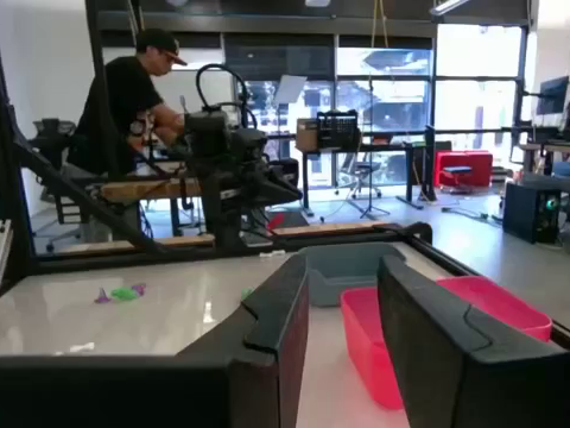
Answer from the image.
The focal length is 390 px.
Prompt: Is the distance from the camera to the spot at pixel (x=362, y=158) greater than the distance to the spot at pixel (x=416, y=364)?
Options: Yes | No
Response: Yes

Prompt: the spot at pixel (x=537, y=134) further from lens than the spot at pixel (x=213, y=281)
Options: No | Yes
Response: Yes

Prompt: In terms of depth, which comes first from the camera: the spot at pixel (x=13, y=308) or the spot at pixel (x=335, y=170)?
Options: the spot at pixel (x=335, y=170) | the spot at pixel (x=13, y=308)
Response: the spot at pixel (x=13, y=308)

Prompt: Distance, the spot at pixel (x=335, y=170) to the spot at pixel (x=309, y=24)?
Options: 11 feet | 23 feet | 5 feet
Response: 5 feet

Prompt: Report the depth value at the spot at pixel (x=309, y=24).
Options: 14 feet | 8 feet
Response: 14 feet

